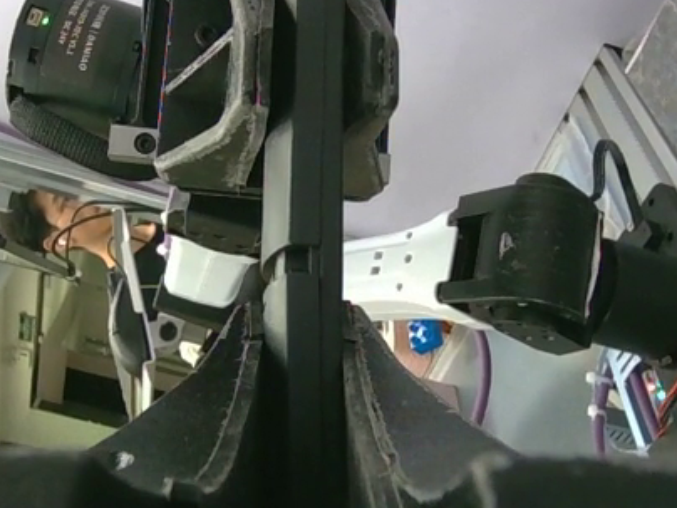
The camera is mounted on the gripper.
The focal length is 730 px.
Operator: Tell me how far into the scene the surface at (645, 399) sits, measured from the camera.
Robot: 18.4 inches.
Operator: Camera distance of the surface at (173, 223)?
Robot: 14.2 inches.
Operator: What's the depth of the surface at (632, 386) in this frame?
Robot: 18.9 inches.
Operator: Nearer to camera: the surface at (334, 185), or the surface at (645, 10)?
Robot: The surface at (334, 185).
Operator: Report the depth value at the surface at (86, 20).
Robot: 10.4 inches.
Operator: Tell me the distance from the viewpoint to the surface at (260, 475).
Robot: 3.9 inches.
